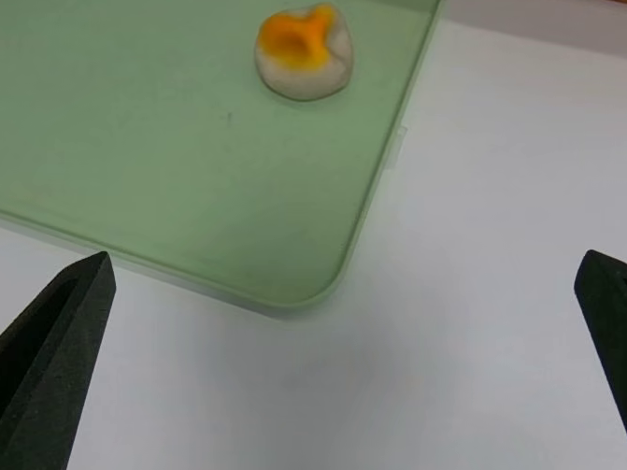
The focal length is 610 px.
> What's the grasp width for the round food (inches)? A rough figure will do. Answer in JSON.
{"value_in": 2}
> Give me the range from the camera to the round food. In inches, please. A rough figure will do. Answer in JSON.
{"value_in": 14}
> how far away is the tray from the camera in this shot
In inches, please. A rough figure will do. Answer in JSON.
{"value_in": 16}
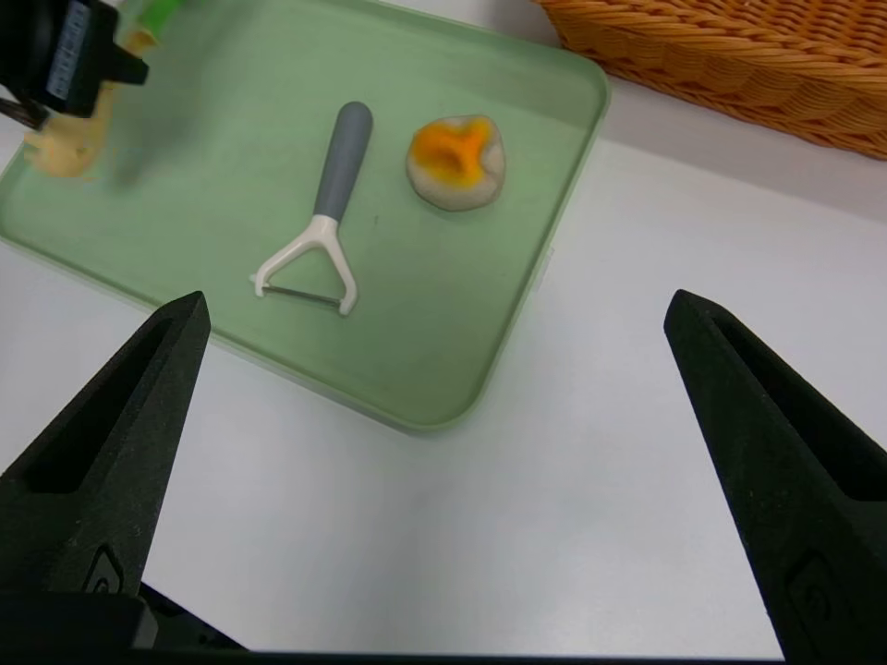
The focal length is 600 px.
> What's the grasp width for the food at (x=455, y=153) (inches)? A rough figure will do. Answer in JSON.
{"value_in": 2}
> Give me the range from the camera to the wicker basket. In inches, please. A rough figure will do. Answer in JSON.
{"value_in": 11}
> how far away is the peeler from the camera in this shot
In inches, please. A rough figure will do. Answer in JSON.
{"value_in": 15}
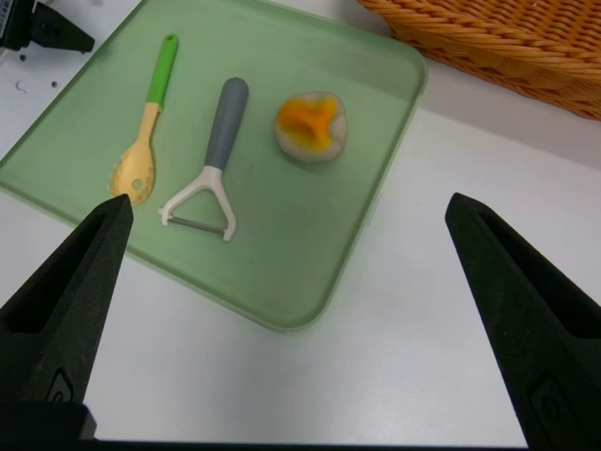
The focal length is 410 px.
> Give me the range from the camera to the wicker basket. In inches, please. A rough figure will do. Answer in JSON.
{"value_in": 10}
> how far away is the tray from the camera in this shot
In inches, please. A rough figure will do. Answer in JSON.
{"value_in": 13}
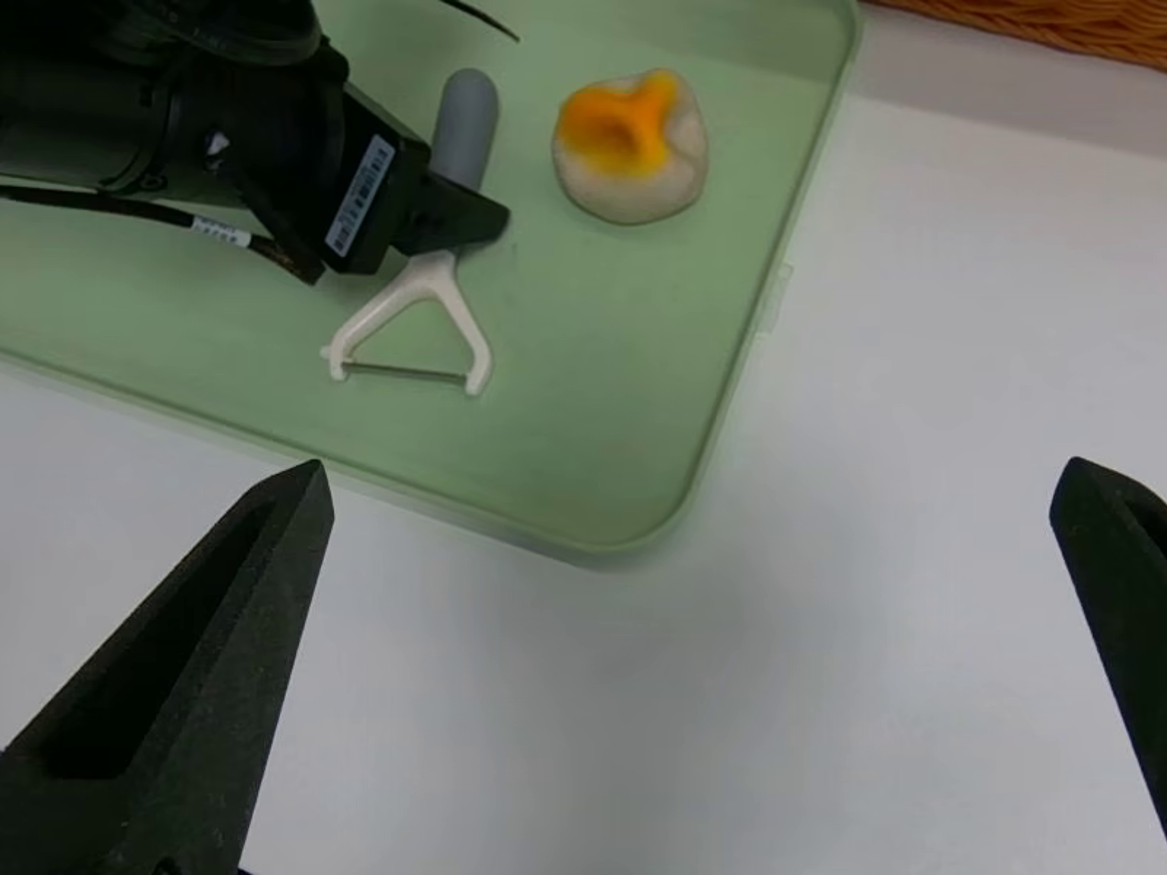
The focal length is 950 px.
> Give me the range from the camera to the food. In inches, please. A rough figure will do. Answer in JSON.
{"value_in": 14}
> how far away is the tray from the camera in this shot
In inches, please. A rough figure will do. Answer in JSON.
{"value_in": 16}
